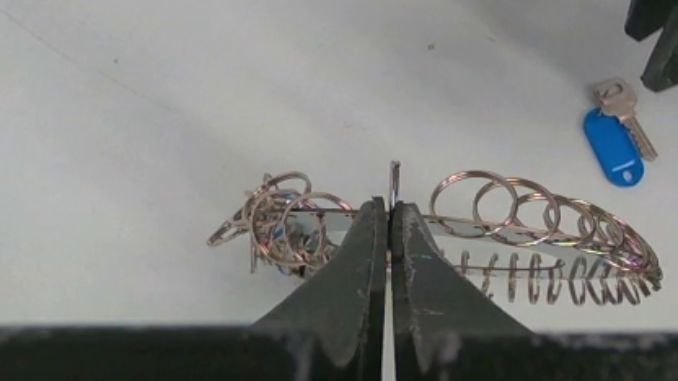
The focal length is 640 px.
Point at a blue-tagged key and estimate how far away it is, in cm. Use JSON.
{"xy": [613, 147], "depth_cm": 36.2}
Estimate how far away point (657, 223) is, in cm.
35.3
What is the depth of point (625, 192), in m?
0.36
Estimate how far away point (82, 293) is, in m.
0.36
